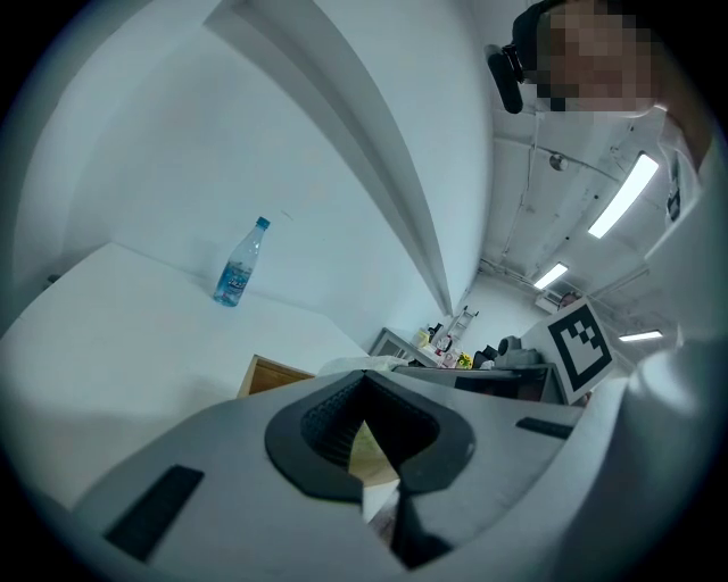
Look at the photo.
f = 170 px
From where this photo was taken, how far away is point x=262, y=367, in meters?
0.171
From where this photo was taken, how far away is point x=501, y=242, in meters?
2.666
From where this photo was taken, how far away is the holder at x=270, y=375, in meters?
0.175
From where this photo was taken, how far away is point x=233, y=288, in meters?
0.347
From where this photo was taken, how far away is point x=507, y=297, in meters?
3.529
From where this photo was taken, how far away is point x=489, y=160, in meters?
1.284
